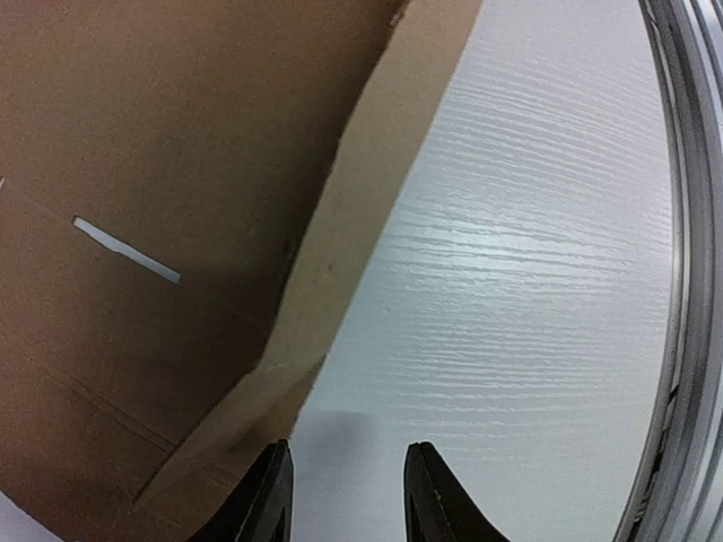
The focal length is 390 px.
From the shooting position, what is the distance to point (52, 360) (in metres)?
0.130

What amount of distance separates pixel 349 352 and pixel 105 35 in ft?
0.612

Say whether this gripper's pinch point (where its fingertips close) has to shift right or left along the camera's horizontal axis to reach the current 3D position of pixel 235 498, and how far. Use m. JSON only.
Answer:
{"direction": "left", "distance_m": 0.023}

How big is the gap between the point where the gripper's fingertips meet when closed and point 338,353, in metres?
0.045

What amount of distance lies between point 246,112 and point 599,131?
150 millimetres

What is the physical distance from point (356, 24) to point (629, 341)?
0.586 ft

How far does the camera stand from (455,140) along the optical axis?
5.44 inches

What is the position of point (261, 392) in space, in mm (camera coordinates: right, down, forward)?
(-32, 46, 130)

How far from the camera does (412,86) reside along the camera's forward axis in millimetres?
138

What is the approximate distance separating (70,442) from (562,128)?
25.4 centimetres

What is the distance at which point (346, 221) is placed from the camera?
0.135 metres

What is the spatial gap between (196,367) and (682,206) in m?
0.229

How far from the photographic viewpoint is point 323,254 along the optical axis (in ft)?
0.439

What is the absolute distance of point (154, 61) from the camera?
5.42 inches

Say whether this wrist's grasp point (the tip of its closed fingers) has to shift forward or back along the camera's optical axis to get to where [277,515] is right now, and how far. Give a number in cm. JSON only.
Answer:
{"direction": "back", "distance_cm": 2.2}

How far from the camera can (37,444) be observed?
0.127 meters

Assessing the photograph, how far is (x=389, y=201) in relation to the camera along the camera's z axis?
13.6cm

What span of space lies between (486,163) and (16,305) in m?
0.215

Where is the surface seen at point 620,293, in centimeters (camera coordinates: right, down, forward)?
(11.5, 1.2, 13.6)

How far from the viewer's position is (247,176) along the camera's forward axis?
135mm

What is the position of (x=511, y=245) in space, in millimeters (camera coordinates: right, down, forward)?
(60, -7, 136)

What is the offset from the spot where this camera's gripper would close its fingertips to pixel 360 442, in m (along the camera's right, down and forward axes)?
(0.004, 0.013, 0.038)
